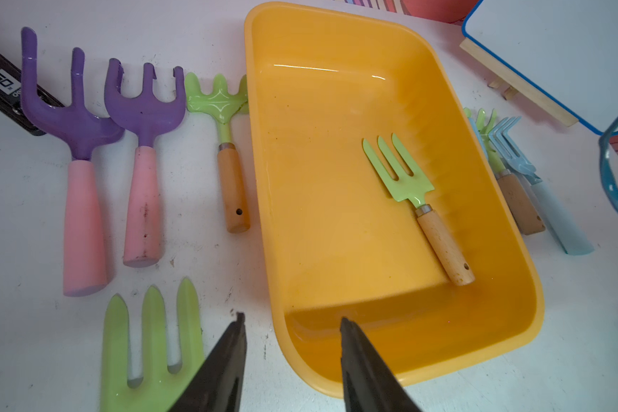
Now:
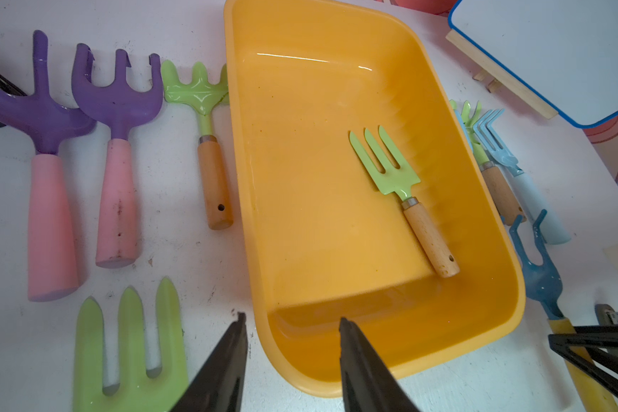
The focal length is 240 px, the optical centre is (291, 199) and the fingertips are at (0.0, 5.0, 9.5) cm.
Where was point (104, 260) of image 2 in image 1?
[131, 259]
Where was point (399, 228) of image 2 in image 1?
[412, 235]
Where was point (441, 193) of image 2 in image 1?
[456, 200]
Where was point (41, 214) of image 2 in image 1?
[76, 215]
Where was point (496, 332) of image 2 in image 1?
[513, 341]
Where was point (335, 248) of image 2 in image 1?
[349, 253]
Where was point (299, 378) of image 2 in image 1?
[317, 380]
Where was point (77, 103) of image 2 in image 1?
[108, 113]
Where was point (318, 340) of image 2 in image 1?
[332, 343]
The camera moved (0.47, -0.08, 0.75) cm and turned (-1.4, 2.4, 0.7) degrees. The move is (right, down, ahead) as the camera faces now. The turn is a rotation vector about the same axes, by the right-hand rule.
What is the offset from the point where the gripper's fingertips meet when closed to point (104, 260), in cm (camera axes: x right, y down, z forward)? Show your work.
Same point in image 1: (131, 259)
Lens distortion: small
With the camera's turn undone = (131, 259) rotated by (1.4, -2.4, -0.7) degrees = (118, 257)
Shift in x = 118 − 104 = 14 px
Pixels from centre = 118 − 291 = -173 px
Depth = (focal length × move right − pixels from centre × move ahead) / shift = (240 × 0.47 − (-173) × 0.75) / 14 = (112.8 − (-129.75)) / 14 = 242.55 / 14 = 17.3 cm
Right of the camera ≈ -13.5 cm
Down from the camera ≈ 4.1 cm
Offset = (right, down, depth) − fingertips = (-13.5, 4.1, 17.3) − (0.0, 5.0, 9.5) = (-13.5, -0.9, 7.8) cm
Would the fingertips close on that exact spot? no
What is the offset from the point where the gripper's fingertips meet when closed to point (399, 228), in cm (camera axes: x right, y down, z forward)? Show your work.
Same point in image 1: (412, 235)
Lens distortion: small
With the camera's turn undone = (412, 235) rotated by (1.4, -2.4, -0.7) degrees = (400, 227)
Shift in x = 400 − 399 = 1 px, too small to triangulate
Estimated depth ≈ 28.2 cm
Right of the camera ≈ 12.7 cm
Down from the camera ≈ 3.2 cm
Offset = (right, down, depth) − fingertips = (12.7, 3.2, 28.2) − (0.0, 5.0, 9.5) = (12.7, -1.8, 18.7) cm
Would the fingertips close on that exact spot? no
